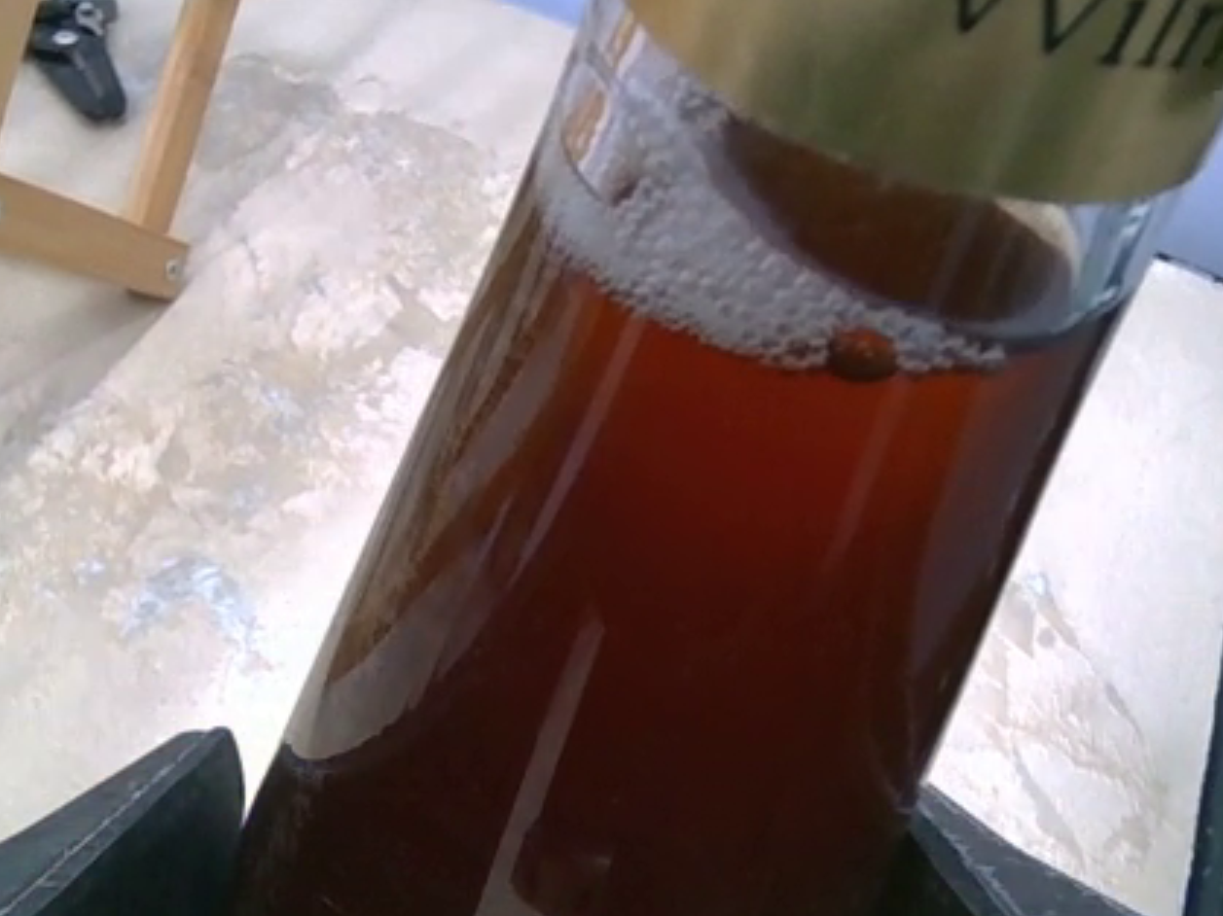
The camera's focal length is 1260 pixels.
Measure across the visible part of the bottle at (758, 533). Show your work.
Real size ≈ 4.7 cm
Endpoints: (438, 382), (979, 638)
Size in the image = √((979 - 438)² + (638 - 382)²) = 599 px
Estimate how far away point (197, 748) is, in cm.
13.6
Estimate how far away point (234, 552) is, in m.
0.359
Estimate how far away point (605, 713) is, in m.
0.094
